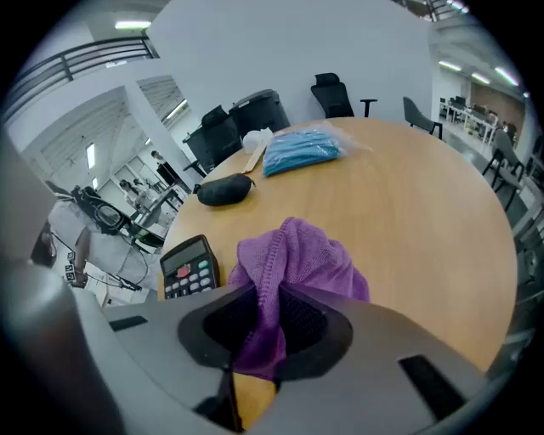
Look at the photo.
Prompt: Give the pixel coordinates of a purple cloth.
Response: (292, 260)

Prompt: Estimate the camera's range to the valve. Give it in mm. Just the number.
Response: Valve not found.

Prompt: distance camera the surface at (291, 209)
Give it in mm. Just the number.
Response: 222

